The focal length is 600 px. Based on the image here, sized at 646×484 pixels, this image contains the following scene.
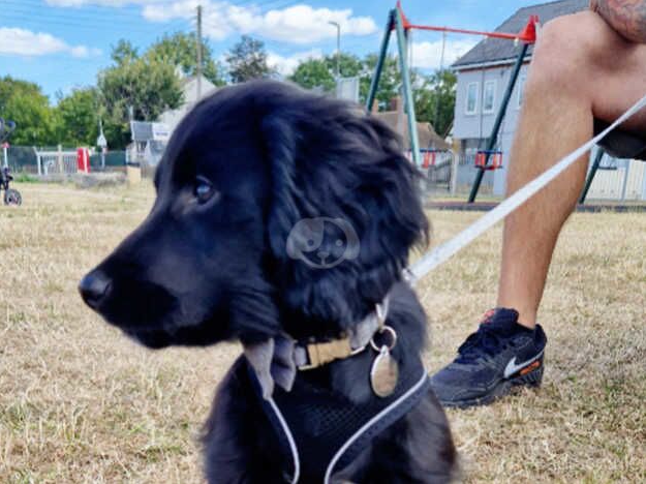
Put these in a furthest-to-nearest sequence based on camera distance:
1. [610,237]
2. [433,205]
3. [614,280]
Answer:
[610,237] → [614,280] → [433,205]

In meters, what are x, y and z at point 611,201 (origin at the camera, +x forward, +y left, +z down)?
(16.54, -7.91, -1.12)

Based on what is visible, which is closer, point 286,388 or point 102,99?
point 286,388

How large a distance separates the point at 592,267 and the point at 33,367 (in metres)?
3.63

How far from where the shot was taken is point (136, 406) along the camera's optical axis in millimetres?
2009

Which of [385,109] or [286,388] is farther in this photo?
[385,109]

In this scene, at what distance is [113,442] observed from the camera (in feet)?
5.84

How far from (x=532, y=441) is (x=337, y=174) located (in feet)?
3.79

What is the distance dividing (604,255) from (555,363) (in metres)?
2.54

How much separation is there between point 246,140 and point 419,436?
0.72 metres

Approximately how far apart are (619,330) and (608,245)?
261cm

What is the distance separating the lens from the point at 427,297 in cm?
341

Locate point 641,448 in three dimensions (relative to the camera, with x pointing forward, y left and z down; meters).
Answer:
(1.79, -0.94, 0.61)

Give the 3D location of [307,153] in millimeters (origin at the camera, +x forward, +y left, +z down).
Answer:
(1205, 31, -177)

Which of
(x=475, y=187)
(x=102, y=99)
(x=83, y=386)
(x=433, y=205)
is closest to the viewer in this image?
(x=433, y=205)

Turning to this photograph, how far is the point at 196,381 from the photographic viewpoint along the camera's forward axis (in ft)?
7.36

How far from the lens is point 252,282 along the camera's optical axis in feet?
3.81

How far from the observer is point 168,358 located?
247cm

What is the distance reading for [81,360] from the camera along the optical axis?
2400 millimetres

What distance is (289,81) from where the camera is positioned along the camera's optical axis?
1523mm

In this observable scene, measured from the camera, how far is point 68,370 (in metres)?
2.30

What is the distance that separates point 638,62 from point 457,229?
4.17m

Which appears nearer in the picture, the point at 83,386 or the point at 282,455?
the point at 282,455
